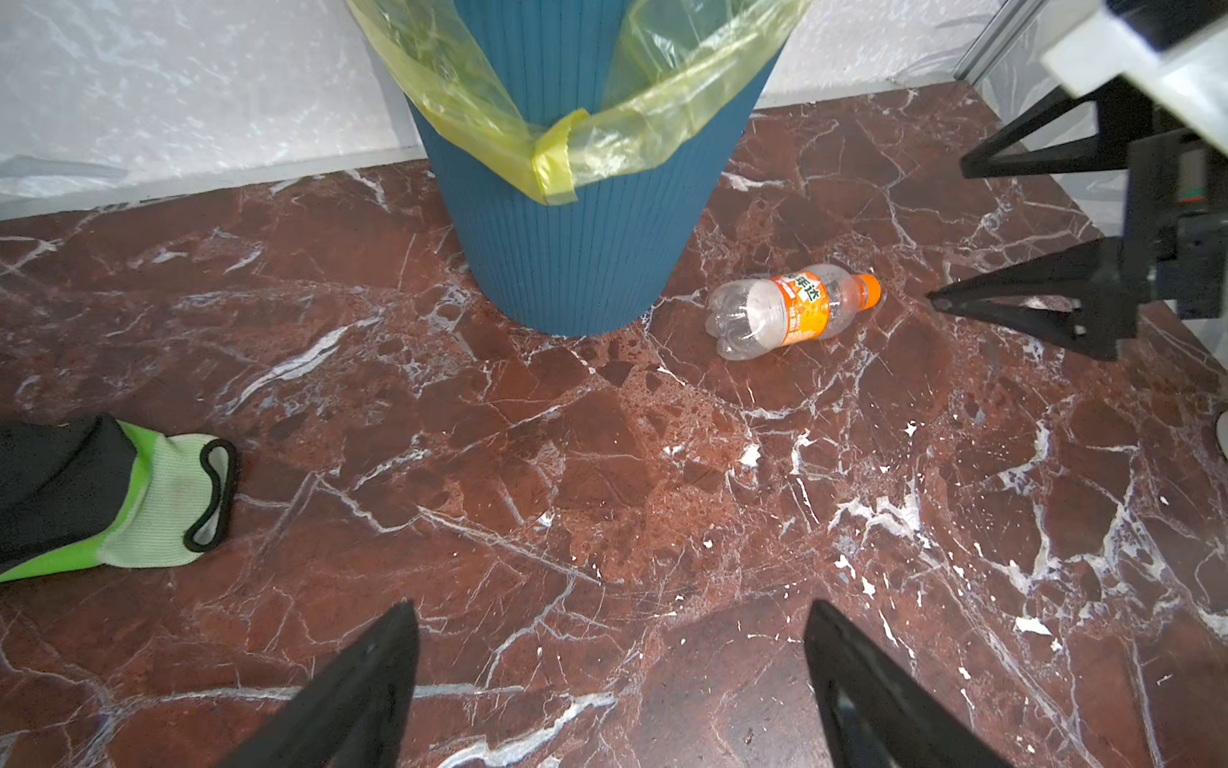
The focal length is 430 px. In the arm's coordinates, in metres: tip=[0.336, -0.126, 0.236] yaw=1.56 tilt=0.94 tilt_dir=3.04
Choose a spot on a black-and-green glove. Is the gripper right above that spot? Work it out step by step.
Black-and-green glove: pixel (100, 498)
Spot straight below the gripper: (569, 620)
Offset right in the picture: about -0.305 m
Offset up in the picture: about 0.069 m
Picture right, in the arm's axes = (cos(yaw), sin(yaw)) = (cos(1.56), sin(1.56)) = (0.011, 1.000)
Picture up, in the arm's axes = (-sin(yaw), cos(yaw)) = (-1.000, 0.011)
Move = offset right * picture right + offset up * picture up = -0.305 * (0.011, 1.000) + 0.069 * (-1.000, 0.011) = (-0.072, -0.304) m
Goal = tip + move = (0.336, -0.126) + (-0.072, -0.304) = (0.264, -0.430) m
Length of the move = sqrt((-0.072)^2 + (-0.304)^2) = 0.312 m
Lined up (within 0.02 m)? 0.312 >= 0.02, so no
